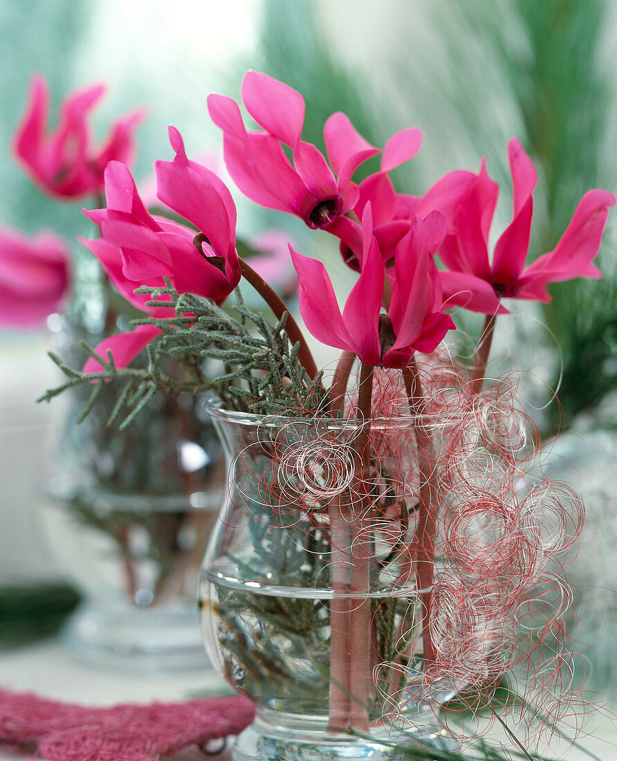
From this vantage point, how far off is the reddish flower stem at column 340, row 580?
Approx. 30.4 cm

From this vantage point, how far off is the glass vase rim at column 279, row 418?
Approx. 30.3 cm

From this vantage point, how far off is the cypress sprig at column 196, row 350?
Approx. 31.3 cm

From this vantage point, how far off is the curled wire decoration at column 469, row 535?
Approx. 32.2 cm

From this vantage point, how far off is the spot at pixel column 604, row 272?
Approx. 45.9 cm

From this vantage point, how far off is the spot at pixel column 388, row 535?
Approx. 30.1 cm

